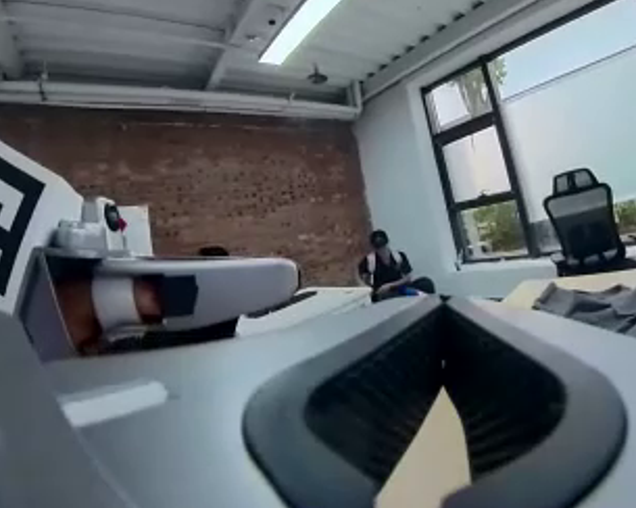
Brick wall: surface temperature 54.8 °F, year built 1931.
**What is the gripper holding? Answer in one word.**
Nothing

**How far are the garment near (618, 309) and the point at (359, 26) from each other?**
2.85 meters

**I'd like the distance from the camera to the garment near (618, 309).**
0.54 meters

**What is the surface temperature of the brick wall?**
The brick wall's surface temperature is 54.8 °F.

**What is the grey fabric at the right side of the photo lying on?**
The grey fabric is lying on a pale table.

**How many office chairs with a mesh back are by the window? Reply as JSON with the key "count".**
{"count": 1}

